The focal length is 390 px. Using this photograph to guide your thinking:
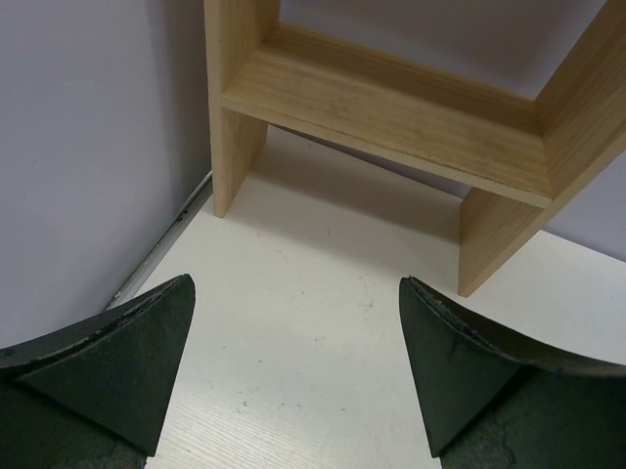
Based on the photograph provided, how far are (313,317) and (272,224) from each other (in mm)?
162

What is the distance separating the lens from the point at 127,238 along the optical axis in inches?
19.54

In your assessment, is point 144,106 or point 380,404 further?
point 380,404

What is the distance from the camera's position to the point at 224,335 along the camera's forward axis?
0.475 meters

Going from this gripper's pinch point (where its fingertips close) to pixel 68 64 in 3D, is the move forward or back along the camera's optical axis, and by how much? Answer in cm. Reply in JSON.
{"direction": "forward", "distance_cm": 15.3}

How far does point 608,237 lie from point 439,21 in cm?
48.1

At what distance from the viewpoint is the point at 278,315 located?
50.5 cm

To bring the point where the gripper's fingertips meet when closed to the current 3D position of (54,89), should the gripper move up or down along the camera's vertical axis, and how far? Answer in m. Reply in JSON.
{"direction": "up", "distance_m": 0.135}

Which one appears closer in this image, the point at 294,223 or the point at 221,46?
the point at 221,46

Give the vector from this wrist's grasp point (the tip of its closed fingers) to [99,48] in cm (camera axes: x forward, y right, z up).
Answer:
(17.5, -17.6, 18.0)

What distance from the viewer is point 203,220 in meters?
0.574

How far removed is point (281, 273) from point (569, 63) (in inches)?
17.35

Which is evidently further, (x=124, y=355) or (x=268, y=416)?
(x=268, y=416)

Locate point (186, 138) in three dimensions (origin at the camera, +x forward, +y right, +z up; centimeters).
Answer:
(53.9, -17.6, 14.2)

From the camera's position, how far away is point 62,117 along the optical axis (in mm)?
317

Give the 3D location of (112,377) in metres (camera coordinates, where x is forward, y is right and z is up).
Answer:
(0.089, -0.046, -0.032)

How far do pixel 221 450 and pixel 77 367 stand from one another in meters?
0.384

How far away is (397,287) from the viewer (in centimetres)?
56.2

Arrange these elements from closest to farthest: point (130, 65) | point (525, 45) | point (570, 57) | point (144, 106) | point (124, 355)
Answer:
1. point (124, 355)
2. point (130, 65)
3. point (144, 106)
4. point (570, 57)
5. point (525, 45)

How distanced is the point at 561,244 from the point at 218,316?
59.7 centimetres

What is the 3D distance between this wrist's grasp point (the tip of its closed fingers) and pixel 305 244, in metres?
0.430

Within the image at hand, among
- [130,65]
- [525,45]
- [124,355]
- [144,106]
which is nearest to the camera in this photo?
[124,355]

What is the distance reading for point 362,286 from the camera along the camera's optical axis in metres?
0.551

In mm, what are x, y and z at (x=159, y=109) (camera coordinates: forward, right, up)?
(449, -178, 152)

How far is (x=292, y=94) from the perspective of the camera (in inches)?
17.22

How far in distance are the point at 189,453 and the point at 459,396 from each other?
391 mm

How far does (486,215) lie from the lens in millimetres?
555
